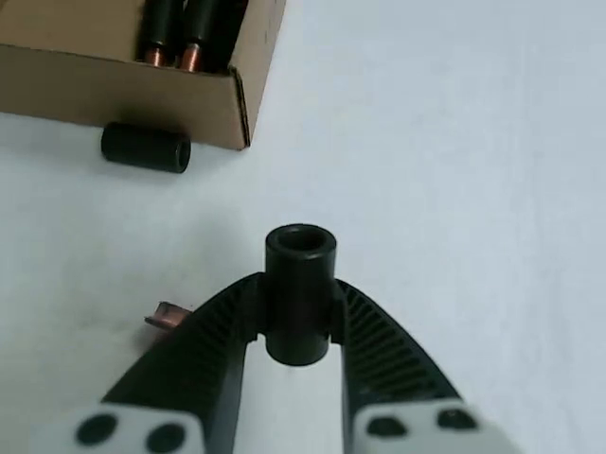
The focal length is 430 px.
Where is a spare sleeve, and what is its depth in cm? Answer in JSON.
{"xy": [146, 148], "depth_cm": 18.3}
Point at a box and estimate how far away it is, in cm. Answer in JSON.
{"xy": [122, 90], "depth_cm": 17.2}
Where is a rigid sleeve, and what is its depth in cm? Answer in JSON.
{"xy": [299, 255], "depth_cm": 11.5}
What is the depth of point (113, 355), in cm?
16.4
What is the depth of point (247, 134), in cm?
18.8
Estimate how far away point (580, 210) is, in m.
0.20
